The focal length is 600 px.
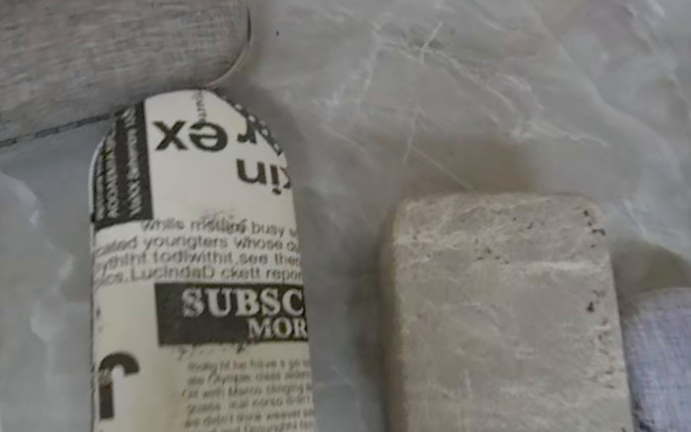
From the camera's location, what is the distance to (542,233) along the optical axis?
188 millimetres

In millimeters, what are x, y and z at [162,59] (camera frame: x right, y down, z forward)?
(-55, -43, 179)

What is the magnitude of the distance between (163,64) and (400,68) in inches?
3.77

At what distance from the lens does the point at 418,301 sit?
0.177m

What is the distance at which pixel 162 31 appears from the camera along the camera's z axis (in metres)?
0.180

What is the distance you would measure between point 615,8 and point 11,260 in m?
0.255

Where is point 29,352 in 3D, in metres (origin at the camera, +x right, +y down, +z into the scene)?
(-0.098, 0.039, 0.170)

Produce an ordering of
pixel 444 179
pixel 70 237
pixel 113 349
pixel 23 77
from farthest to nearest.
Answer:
pixel 444 179, pixel 70 237, pixel 23 77, pixel 113 349

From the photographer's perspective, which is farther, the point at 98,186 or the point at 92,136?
the point at 92,136

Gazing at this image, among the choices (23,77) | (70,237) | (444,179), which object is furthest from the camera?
(444,179)

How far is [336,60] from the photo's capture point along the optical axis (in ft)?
0.767

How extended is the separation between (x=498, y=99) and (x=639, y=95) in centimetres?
6.2

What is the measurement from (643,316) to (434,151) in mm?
86

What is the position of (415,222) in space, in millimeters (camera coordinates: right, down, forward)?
(20, 3, 184)

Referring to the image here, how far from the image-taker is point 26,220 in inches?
7.21

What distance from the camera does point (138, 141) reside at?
166 mm

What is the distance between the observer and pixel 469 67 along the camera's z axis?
0.816 feet

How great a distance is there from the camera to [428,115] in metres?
0.237

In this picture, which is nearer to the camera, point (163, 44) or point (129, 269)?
point (129, 269)

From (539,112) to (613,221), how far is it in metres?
0.048

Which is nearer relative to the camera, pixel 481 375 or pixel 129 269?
pixel 129 269

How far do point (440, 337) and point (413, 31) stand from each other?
0.401 feet

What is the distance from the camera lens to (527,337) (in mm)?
178
